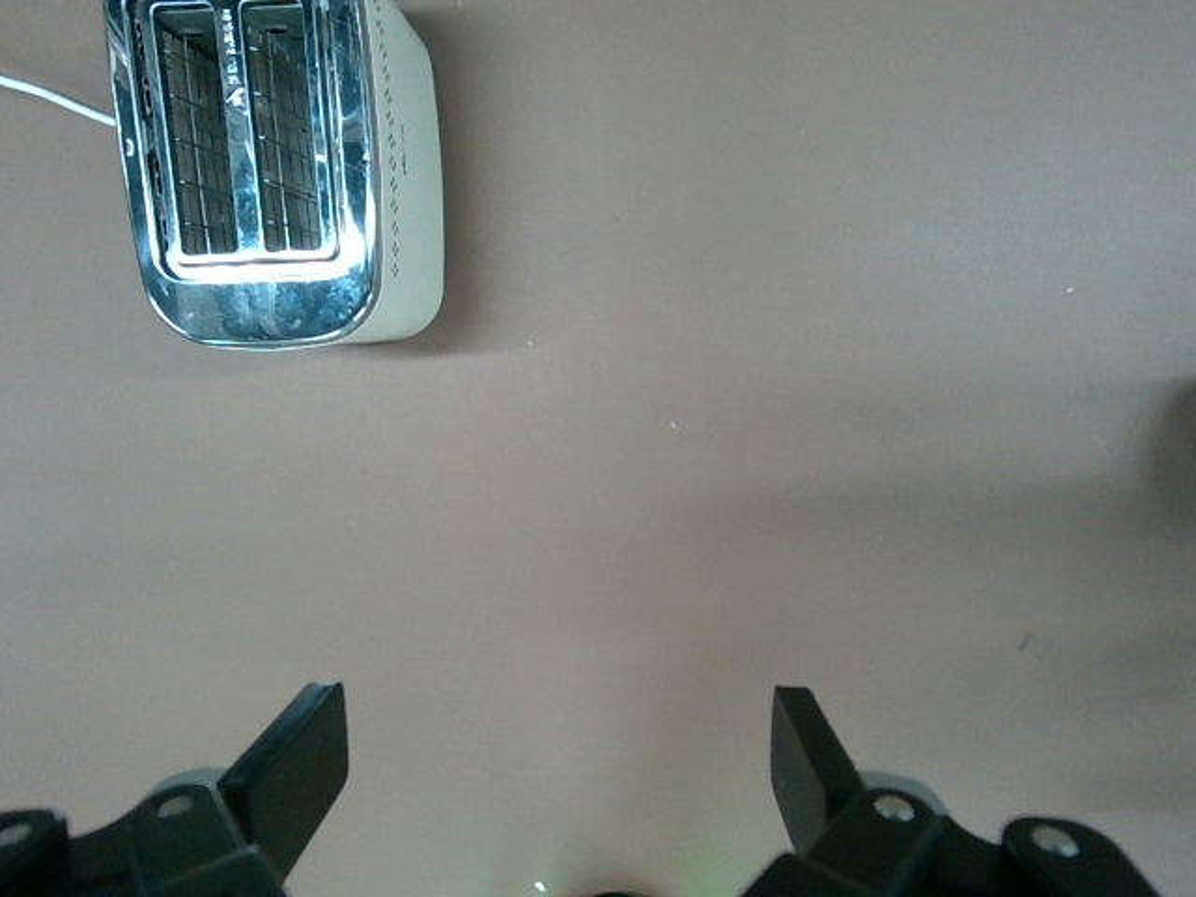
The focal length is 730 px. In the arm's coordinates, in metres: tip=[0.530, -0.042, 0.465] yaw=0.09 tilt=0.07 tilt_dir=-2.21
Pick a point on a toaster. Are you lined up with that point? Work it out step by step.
Toaster: pixel (271, 169)
Where the gripper would land: (616, 453)
Gap right in the picture: about -0.208 m
Gap up in the picture: about 0.206 m
Picture right, in the arm's axes = (cos(yaw), sin(yaw)) = (cos(0.09), sin(0.09)) = (0.996, 0.090)
Picture up, in the arm's axes = (-sin(yaw), cos(yaw)) = (-0.090, 0.996)
Move = gap right * picture right + gap up * picture up = -0.208 * (0.996, 0.090) + 0.206 * (-0.090, 0.996) = (-0.226, 0.186) m
Target = tip + move = (0.530, -0.042) + (-0.226, 0.186) = (0.304, 0.144) m
Distance to move = sqrt((-0.226)^2 + 0.186^2) = 0.293 m
Lined up (within 0.02 m)? 0.293 >= 0.02, so no
